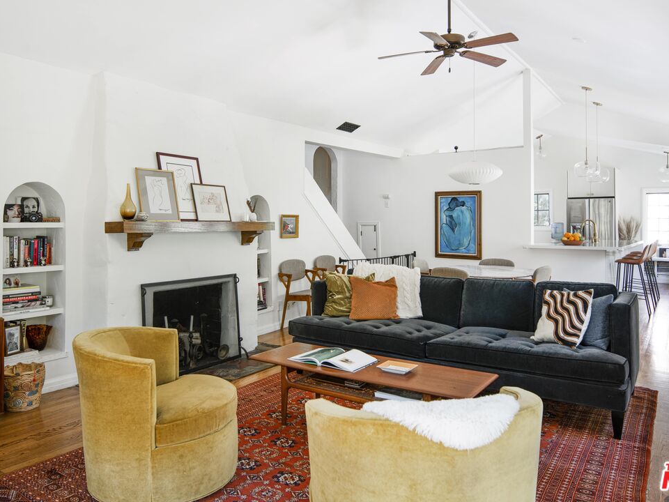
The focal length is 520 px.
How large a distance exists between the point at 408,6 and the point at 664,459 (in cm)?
451

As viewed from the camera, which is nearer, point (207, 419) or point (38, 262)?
point (207, 419)

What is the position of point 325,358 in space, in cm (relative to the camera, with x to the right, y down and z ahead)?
(-6, 69, 333)

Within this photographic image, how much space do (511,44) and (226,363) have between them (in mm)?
5206

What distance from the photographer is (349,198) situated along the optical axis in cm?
985

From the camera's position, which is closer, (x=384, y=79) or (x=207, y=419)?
(x=207, y=419)

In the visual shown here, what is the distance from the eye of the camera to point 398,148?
9166mm

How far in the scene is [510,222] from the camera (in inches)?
329

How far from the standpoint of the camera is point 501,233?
8419mm

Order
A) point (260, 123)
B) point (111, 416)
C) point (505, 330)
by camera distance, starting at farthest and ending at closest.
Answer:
point (260, 123), point (505, 330), point (111, 416)

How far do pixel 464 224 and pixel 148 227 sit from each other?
18.9 ft

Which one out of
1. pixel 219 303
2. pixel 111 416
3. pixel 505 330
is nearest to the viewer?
pixel 111 416

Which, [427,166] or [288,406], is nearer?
[288,406]

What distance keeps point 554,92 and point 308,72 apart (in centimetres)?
505

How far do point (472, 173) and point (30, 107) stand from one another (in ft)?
15.3

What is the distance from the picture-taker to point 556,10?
4343mm

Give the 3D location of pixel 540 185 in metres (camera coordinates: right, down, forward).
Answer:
(4.89, -1.55, 12.28)

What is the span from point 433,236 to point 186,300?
202 inches

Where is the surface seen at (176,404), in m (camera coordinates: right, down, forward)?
(-0.82, 0.79, 2.71)

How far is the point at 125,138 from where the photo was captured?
4559mm

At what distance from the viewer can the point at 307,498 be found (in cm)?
261

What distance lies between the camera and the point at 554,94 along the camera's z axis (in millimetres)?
8889

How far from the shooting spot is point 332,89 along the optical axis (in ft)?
20.7
